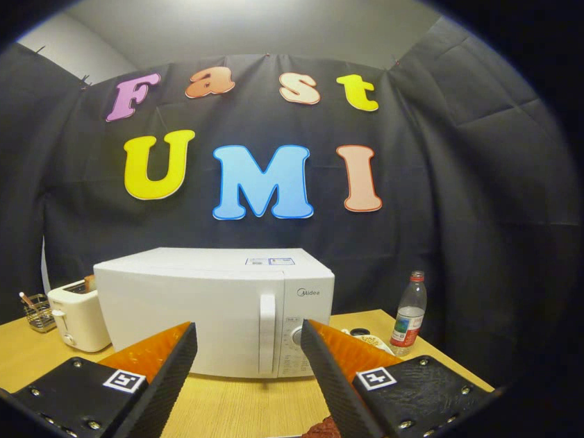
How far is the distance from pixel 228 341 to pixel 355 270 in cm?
56.9

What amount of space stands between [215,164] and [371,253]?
2.154ft

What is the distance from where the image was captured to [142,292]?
0.266 meters

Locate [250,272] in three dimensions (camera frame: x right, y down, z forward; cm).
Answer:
(-5.7, 8.5, 30.4)

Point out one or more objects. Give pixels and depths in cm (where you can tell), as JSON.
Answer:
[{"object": "wooden counter", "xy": [224, 414]}, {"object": "white microwave", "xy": [217, 309], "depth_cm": 27.8}]

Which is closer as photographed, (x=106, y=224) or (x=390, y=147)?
(x=106, y=224)

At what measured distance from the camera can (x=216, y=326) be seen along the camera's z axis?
0.277 meters

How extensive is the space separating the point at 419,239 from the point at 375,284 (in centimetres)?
26.0

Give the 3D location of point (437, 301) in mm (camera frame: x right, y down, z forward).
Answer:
(592, 346, 707)

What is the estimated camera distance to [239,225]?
0.729 metres

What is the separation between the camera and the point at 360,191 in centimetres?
80.5

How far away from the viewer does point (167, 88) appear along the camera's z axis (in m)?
0.780

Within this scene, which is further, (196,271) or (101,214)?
(101,214)

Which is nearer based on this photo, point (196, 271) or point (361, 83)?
point (196, 271)

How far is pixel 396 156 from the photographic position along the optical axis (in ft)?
2.744

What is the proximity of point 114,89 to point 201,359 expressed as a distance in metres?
1.379

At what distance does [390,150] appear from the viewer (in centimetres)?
84.5

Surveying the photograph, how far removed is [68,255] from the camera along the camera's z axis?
0.577m
